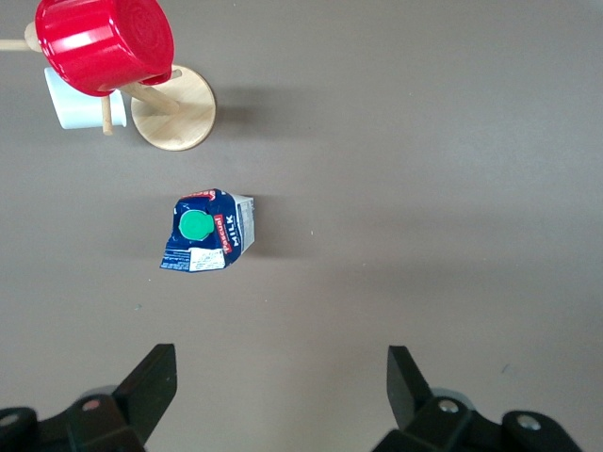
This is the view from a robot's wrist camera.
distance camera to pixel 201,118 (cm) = 55
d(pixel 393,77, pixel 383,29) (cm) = 7
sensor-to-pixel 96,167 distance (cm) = 56
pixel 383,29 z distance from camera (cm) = 54
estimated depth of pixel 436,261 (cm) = 59
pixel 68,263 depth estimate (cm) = 58
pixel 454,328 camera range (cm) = 61
